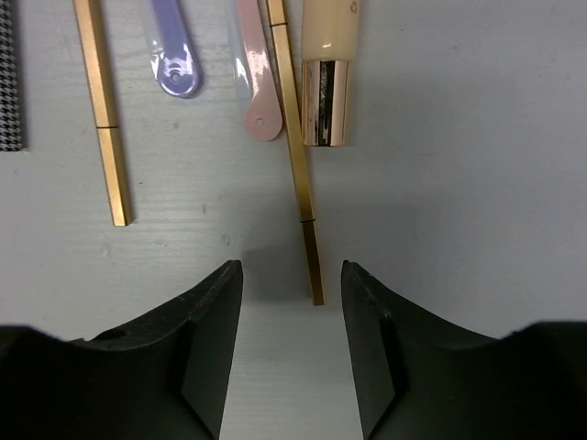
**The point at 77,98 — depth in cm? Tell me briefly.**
Depth: 13.6 cm.

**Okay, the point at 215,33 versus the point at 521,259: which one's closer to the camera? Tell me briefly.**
The point at 215,33.

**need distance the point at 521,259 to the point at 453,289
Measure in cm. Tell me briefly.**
My estimate is 3.2 cm.

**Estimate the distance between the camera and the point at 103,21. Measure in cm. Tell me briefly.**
Around 12.8 cm.

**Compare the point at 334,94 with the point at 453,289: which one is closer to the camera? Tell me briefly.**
The point at 334,94 sits closer.

